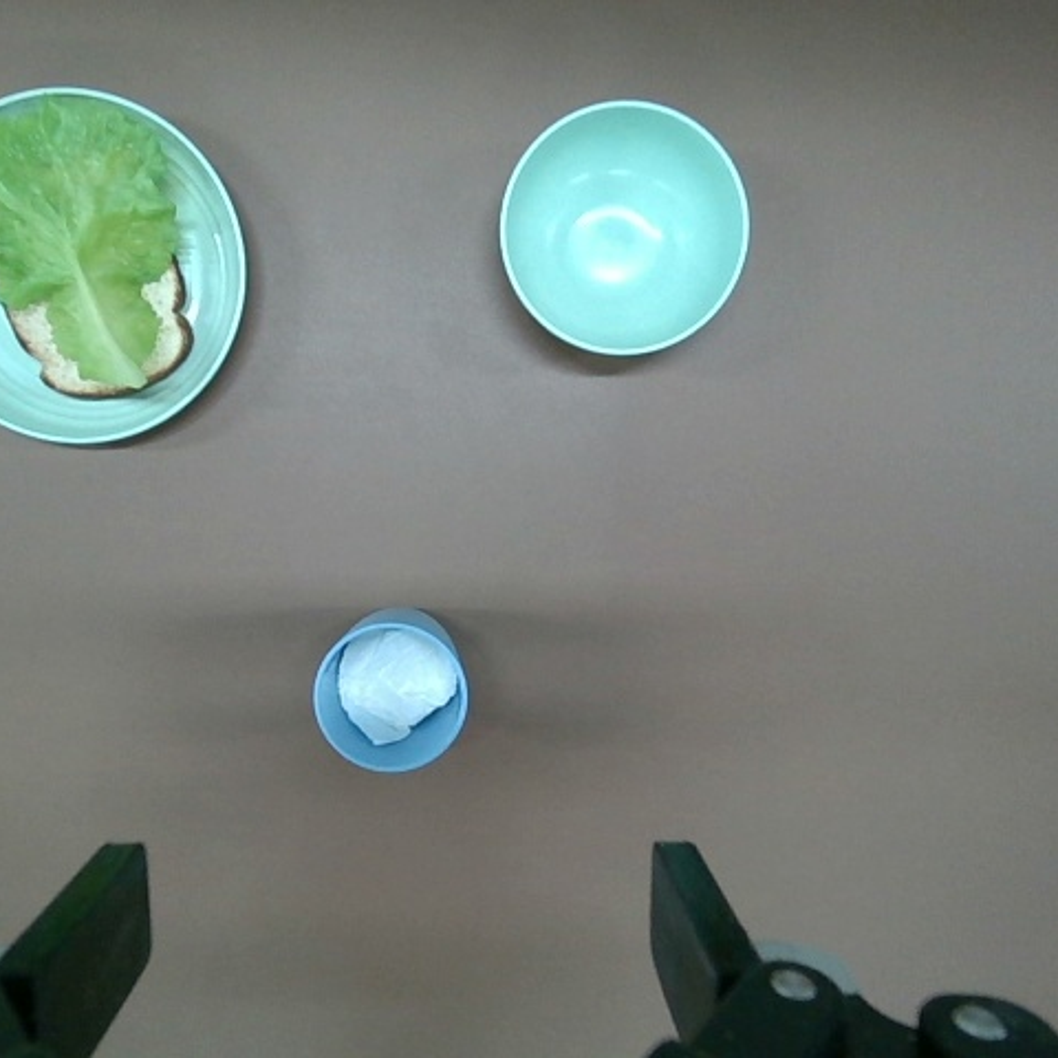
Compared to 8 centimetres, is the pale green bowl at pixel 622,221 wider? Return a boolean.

True

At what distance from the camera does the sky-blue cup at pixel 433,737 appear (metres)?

About 0.467 metres

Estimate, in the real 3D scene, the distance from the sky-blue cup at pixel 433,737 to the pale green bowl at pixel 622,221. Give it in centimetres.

About 31.7 centimetres

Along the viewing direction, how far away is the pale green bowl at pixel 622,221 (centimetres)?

About 50.2 centimetres

